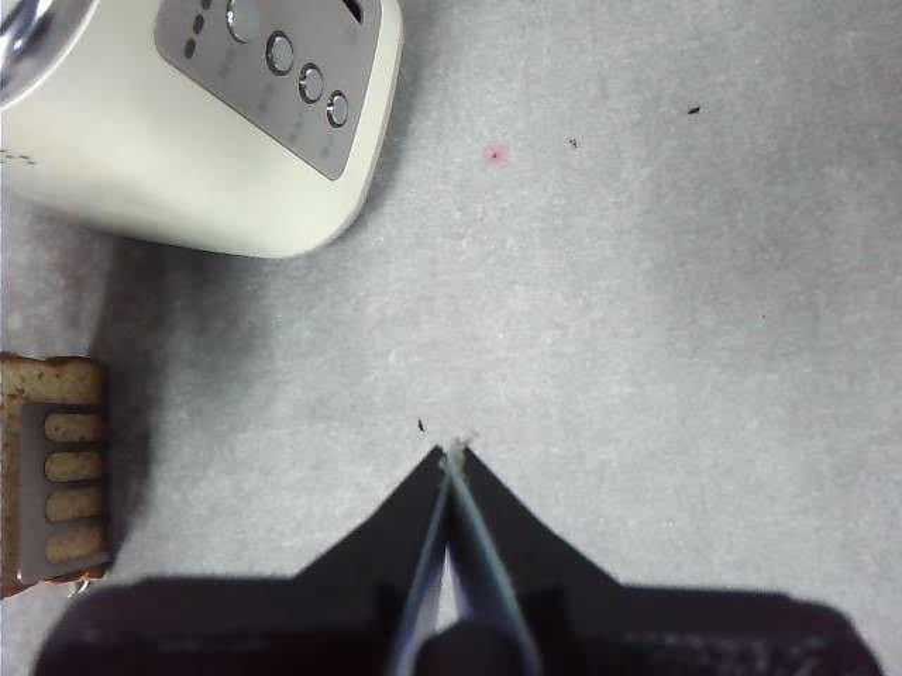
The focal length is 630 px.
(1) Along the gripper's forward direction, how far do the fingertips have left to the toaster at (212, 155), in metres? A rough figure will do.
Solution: 0.10 m
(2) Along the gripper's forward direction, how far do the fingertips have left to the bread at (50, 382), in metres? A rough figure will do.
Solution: 0.16 m
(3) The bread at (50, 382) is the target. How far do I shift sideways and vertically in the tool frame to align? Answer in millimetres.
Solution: 195 mm left, then 58 mm down
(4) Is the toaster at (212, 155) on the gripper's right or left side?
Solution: left
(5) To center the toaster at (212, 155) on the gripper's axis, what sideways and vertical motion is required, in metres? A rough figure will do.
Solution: 0.08 m left, then 0.05 m up
